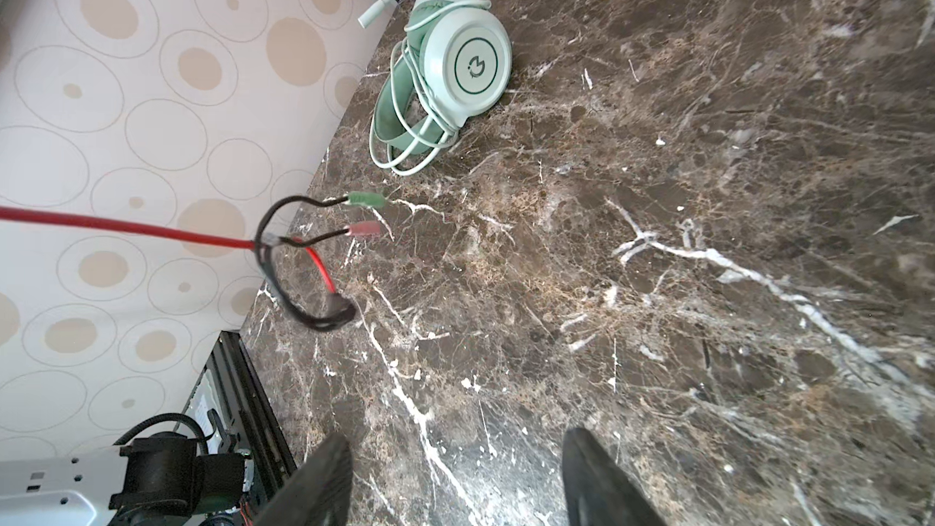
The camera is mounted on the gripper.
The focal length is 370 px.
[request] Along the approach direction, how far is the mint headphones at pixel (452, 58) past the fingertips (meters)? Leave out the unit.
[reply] 0.349
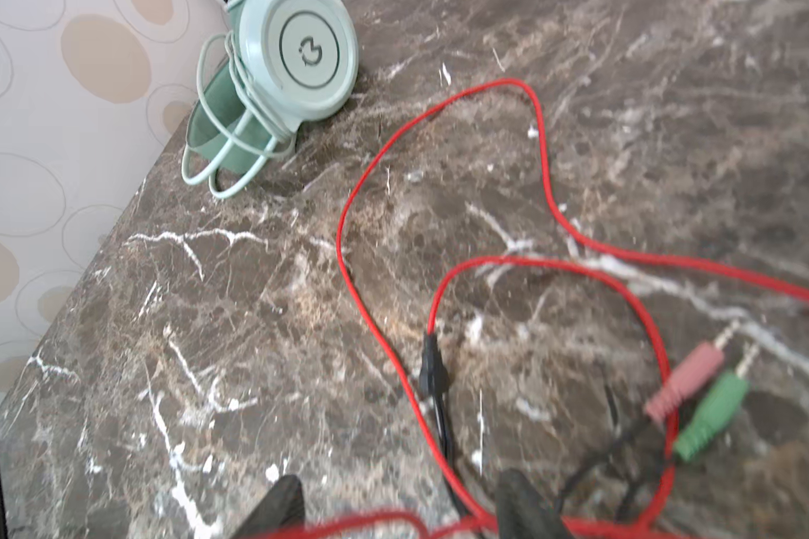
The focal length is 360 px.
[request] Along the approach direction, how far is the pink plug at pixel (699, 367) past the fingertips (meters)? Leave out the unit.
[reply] 0.044
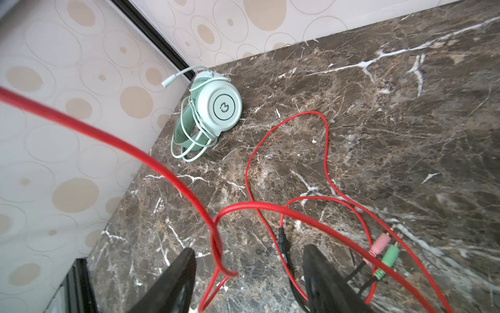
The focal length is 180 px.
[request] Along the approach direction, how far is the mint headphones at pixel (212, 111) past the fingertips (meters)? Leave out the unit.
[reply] 0.299
